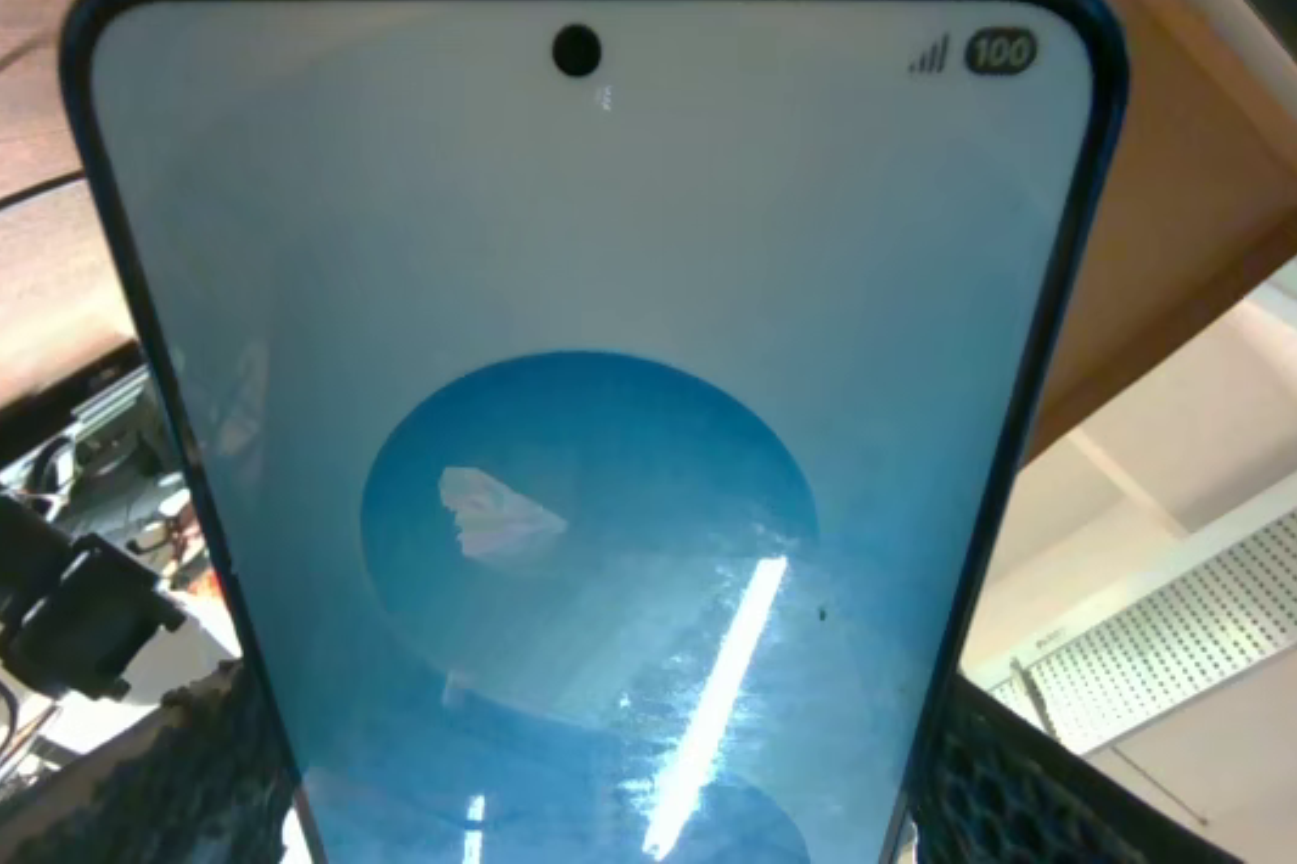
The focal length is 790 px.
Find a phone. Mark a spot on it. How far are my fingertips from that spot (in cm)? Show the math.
Where the fingertips would meet: pixel (614, 707), depth ≈ 9.5 cm
Phone: pixel (597, 266), depth ≈ 6.2 cm
Forward = object depth - fingertip depth = 6.2 - 9.5 = -3.3 cm
Right of the fingertips ≈ -0.1 cm
Down from the fingertips ≈ -4.6 cm
Total distance = √(forward² + right² + down²) = √((-3.3)² + (-0.1)² + (-4.6)²) = 5.7 cm
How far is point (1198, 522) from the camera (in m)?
2.149
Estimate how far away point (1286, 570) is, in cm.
198.3
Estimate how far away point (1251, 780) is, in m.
2.084
